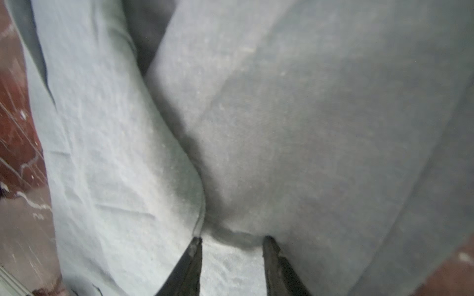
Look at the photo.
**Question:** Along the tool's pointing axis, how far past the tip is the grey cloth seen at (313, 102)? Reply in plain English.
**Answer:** Roughly 0.3in.

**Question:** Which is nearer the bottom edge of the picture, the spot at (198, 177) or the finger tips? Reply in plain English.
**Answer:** The finger tips are nearer the bottom of the picture than the spot at (198, 177).

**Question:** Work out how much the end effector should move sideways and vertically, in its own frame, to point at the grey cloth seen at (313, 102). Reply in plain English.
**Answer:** The gripper should go 1.4in right and 2.9in up.

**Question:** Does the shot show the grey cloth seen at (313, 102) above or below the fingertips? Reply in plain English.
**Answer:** In the shot, the grey cloth seen at (313, 102) is above the fingertips.

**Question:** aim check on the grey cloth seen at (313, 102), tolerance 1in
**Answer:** No.

